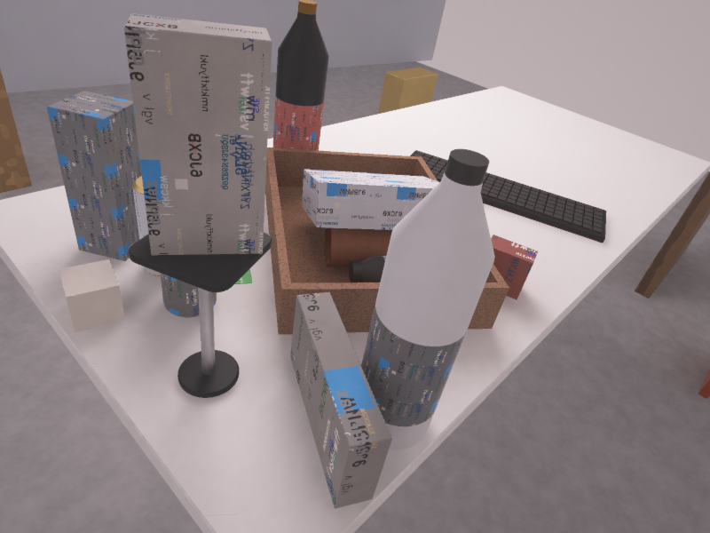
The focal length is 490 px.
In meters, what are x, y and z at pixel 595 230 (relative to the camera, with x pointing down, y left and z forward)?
(-0.069, -0.464, 0.944)

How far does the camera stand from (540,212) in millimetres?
971

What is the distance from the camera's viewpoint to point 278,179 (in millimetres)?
916

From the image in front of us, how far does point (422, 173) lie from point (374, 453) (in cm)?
61.8

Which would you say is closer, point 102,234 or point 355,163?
point 102,234

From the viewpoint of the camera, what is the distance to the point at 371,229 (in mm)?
731

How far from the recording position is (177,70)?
337mm

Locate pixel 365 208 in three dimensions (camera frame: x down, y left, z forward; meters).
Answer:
(-0.082, -0.014, 0.690)

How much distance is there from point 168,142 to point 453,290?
0.804ft

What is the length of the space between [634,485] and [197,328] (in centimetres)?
157.0

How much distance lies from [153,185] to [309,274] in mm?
360

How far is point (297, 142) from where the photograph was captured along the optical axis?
89.3 cm

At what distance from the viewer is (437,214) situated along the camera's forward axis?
374mm

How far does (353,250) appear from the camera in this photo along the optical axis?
71.1 cm

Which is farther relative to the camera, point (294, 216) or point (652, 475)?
point (652, 475)

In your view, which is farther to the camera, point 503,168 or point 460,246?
point 503,168

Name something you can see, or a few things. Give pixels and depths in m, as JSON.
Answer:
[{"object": "cup", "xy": [354, 244], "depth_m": 0.709}, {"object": "box", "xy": [361, 198], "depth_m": 0.685}, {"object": "bottle", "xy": [301, 83], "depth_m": 0.830}]

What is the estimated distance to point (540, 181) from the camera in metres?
1.137
